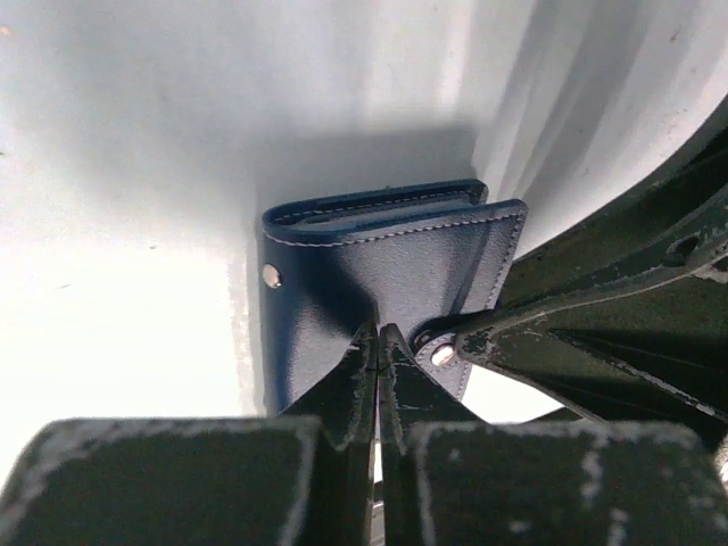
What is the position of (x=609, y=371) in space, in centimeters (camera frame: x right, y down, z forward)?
(7.2, 2.9, 14.1)

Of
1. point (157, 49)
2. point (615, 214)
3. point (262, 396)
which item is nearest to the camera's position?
point (157, 49)

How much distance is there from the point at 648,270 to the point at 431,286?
5.9cm

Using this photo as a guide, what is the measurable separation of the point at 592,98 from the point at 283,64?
10.5cm

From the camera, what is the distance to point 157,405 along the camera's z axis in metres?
0.152

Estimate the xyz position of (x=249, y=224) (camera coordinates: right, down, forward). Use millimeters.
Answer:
(-30, -13, 129)

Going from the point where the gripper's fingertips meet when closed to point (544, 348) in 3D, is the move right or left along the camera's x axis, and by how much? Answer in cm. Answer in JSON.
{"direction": "right", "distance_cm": 5.1}

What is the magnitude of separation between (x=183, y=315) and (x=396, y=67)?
87mm

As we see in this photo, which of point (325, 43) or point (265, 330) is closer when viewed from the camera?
point (325, 43)

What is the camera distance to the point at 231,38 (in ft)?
0.332

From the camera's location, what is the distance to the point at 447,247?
0.141 meters

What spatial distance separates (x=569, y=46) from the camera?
0.458ft

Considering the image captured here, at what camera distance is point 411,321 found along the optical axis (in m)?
0.154

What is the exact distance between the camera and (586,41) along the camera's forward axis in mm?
142

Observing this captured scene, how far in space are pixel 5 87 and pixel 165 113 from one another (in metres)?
0.027

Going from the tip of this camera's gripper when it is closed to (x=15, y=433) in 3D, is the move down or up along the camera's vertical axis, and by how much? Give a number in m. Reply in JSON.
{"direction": "down", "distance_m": 0.024}

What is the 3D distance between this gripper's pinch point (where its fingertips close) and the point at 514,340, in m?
0.043

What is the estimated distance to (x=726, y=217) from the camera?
0.331ft

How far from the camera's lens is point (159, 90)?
101 mm

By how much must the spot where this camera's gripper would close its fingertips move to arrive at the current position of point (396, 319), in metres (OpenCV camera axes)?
(0.005, -0.005, 0.001)

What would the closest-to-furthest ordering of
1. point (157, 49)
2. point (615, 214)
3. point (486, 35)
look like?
point (157, 49) → point (486, 35) → point (615, 214)

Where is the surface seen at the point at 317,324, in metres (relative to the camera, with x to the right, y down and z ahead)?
(-0.013, 0.015, 0.139)

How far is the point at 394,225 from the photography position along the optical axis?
129 millimetres

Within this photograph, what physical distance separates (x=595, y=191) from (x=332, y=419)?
15.5 cm

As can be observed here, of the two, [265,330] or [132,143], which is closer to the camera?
[132,143]

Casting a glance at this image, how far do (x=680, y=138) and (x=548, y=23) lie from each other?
0.319 feet

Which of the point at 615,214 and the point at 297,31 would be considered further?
the point at 615,214
